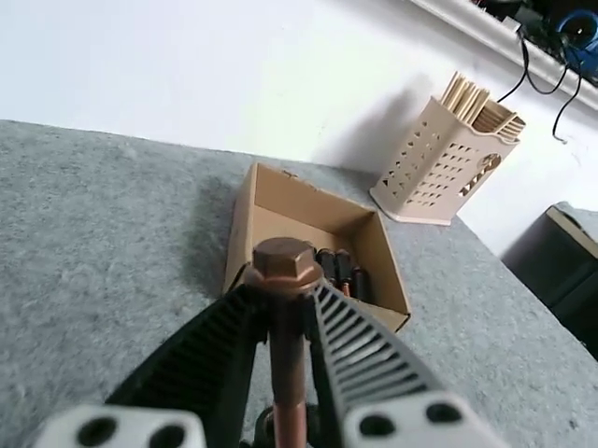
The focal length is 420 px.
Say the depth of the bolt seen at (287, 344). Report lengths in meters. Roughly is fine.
roughly 0.11 m
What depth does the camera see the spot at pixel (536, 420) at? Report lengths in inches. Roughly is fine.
roughly 16 in
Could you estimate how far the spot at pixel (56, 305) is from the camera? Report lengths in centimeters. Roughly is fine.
roughly 27 cm
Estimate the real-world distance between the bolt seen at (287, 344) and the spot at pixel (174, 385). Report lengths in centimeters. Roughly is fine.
roughly 4 cm
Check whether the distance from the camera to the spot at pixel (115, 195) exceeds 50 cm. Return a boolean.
false
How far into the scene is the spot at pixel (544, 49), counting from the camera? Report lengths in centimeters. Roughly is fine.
roughly 63 cm
